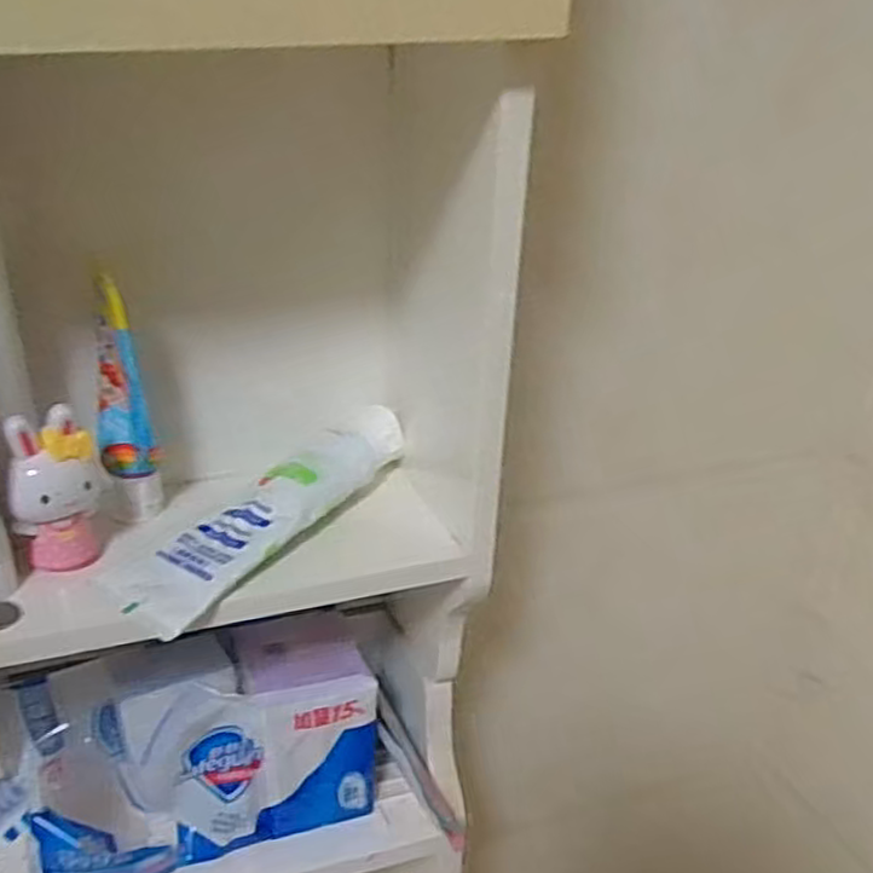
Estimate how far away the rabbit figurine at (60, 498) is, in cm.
35.8
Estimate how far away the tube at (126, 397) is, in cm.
39.0
